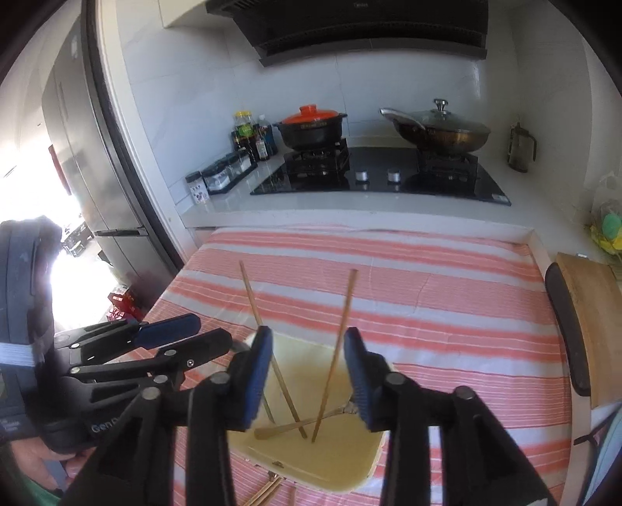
Input: Depth to point (225, 321), please. Tell me briefly.
Output: Point (225, 321) lies at roughly 421 millimeters from the camera.
Input: Tell me which of point (438, 196) and point (109, 181) is more distant from the lens. Use a full sentence.
Output: Measured from the camera, the farther of point (438, 196) and point (109, 181) is point (109, 181).
Input: Measure point (438, 196) to point (240, 421), straight line. Use a full sentence.
Output: The segment joining point (438, 196) and point (240, 421) has a length of 611 millimeters.
Input: In this picture, how far from the camera is point (416, 208)? Use a full sentence.
Output: In this image, the depth of point (416, 208) is roughly 486 millimeters.
Input: what is the distance from camera to point (172, 142) minus the distance to point (139, 398)
Use a full sentence.
Output: From the viewpoint, point (172, 142) is farther than point (139, 398) by approximately 567 millimeters.
Input: What's the depth of point (240, 421) in this frame? Use a full sentence.
Output: The distance from the camera to point (240, 421) comes out to 64 millimeters.
